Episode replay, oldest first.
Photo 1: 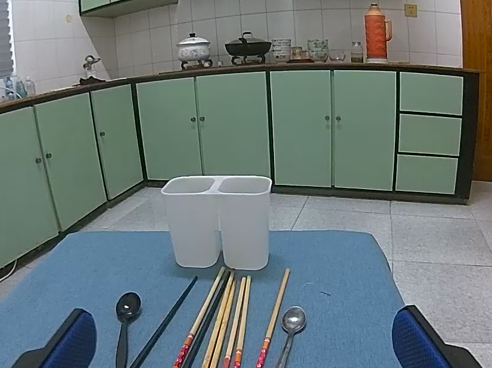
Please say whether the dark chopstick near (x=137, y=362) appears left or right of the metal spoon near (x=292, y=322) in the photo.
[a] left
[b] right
[a]
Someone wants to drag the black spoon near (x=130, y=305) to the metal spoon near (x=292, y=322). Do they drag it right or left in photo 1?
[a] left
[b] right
[b]
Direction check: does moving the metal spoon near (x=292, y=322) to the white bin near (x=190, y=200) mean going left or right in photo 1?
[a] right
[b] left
[b]
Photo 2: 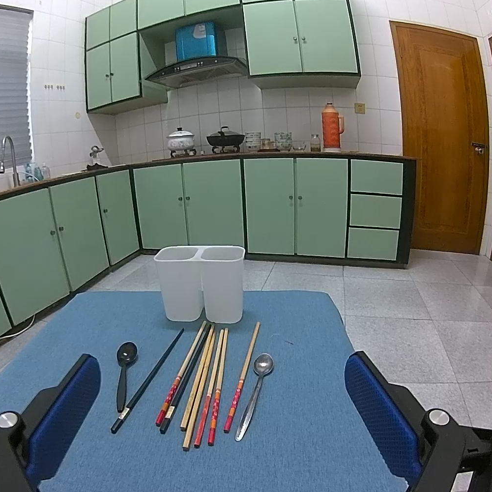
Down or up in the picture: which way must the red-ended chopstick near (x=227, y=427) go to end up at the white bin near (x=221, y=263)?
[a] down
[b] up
[b]
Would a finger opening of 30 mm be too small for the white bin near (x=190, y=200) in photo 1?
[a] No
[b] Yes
[b]
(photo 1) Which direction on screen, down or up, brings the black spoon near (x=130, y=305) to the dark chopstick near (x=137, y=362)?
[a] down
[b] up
[a]
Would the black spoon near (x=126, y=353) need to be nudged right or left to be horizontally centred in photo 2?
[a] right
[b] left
[a]
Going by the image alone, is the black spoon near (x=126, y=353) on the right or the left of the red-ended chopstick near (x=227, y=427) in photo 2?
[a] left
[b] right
[a]
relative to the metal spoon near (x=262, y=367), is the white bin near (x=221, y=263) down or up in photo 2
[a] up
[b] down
[a]
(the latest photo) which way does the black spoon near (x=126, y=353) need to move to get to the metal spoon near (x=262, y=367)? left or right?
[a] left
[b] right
[b]
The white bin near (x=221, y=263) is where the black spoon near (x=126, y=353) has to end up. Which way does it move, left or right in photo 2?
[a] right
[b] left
[a]
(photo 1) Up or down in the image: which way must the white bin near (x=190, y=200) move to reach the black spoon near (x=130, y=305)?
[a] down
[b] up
[a]
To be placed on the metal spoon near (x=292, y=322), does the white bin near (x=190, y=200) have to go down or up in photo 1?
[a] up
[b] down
[b]
